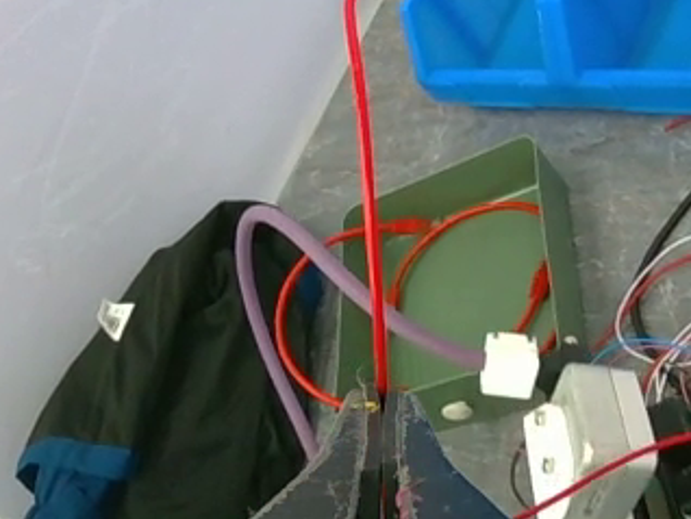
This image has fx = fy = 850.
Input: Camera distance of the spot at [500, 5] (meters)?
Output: 0.804m.
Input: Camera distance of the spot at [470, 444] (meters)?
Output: 0.621m.
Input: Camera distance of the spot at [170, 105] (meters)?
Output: 0.884m.
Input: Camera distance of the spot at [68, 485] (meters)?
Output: 0.685m.
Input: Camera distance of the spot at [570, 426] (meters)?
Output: 0.268m.
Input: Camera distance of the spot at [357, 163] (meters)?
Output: 0.851m.
